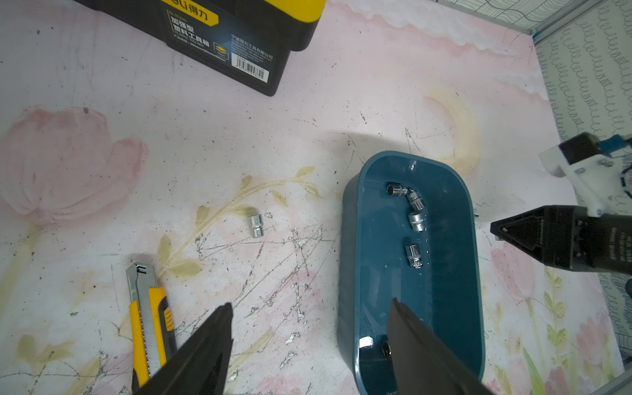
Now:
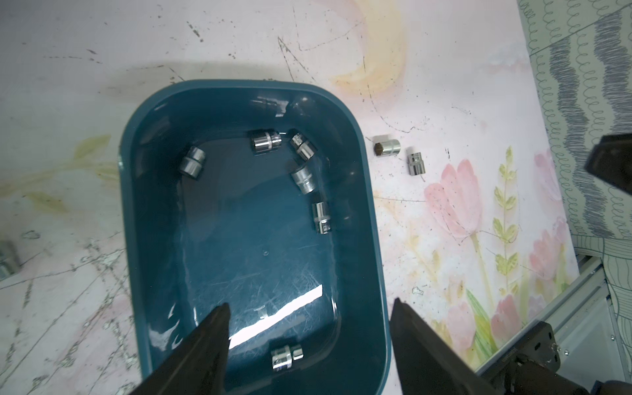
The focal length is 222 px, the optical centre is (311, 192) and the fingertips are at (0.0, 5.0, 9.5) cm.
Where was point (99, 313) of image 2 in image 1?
[290, 276]
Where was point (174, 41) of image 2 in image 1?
[352, 121]
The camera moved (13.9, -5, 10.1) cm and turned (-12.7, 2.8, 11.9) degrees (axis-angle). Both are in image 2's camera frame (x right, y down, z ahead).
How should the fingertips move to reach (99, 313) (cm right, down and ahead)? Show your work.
In image 1: (290, 276)
Lens distortion: small
Corrected for the turn = (290, 276) rotated by (12.7, -2.8, -11.9) degrees = (292, 227)
Shift in x = 292 − 99 = 193 px
Pixels from centre = 292 − 311 = -19 px
Depth = (focal length × move right − pixels from centre × move ahead) / shift = (222 × 13.9 − (-19) × 10.1) / 193 = (3085.8 − (-191.9)) / 193 = 3277.7 / 193 = 17.0 cm
Right of the camera ≈ -16.3 cm
Down from the camera ≈ 8.7 cm
From the fingertips = (right, down, depth) − fingertips = (-16.3, 8.7, 17.0) − (0.0, 5.0, 9.5) = (-16.3, 3.7, 7.5) cm
Between the fingers? no
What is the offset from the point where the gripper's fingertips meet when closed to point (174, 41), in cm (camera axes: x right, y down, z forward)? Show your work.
In image 1: (352, 121)
Lens distortion: small
Corrected for the turn = (352, 121) rotated by (12.7, -2.8, -11.9) degrees = (322, 56)
Shift in x = 322 − 174 = 148 px
Pixels from centre = 322 − 311 = 11 px
Depth = (focal length × move right − pixels from centre × move ahead) / shift = (222 × 13.9 − 11 × 10.1) / 148 = (3085.8 − 111.1) / 148 = 2974.7 / 148 = 20.1 cm
Right of the camera ≈ -12.4 cm
Down from the camera ≈ -12.8 cm
From the fingertips = (right, down, depth) − fingertips = (-12.4, -12.8, 20.1) − (0.0, 5.0, 9.5) = (-12.4, -17.8, 10.6) cm
Between the fingers? no
